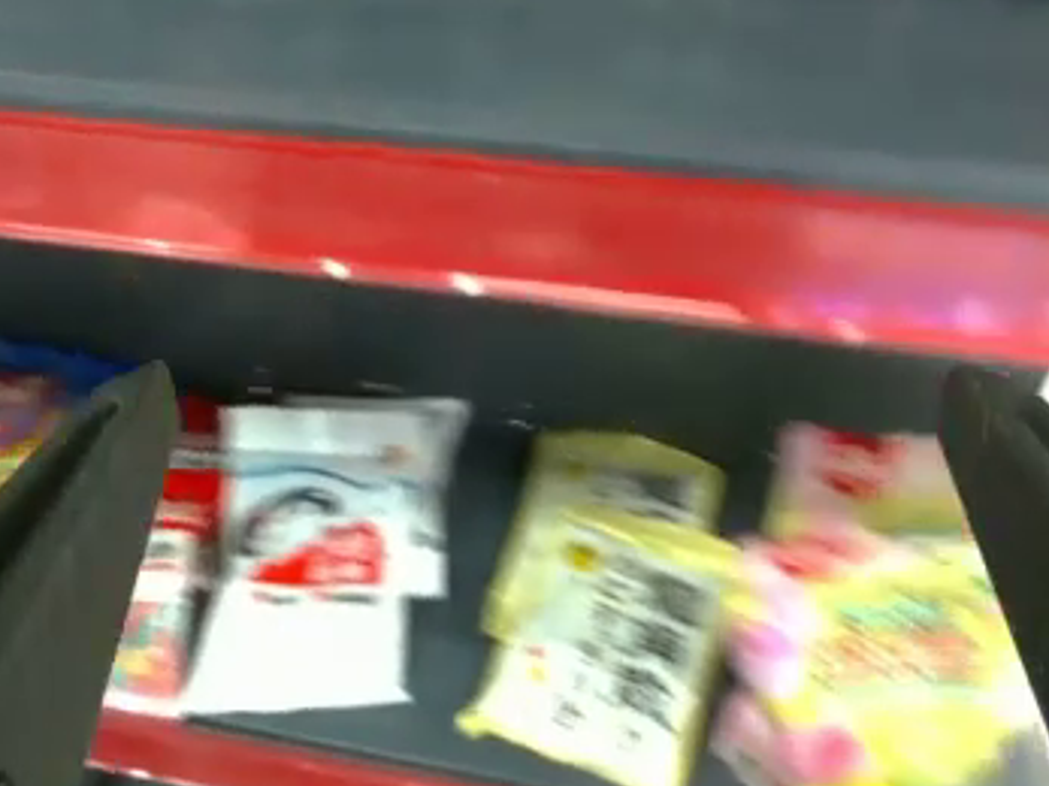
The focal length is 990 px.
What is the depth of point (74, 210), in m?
0.299
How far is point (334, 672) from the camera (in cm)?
62.3
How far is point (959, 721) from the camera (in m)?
0.524
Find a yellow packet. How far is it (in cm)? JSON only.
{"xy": [594, 690], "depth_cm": 60.6}
